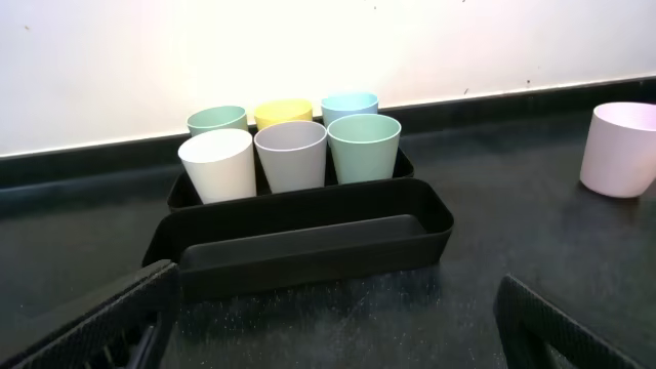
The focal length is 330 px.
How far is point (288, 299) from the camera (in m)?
0.274
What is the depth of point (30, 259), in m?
0.349
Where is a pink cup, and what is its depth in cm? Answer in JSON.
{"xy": [620, 149], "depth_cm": 32.0}
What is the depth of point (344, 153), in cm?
32.8
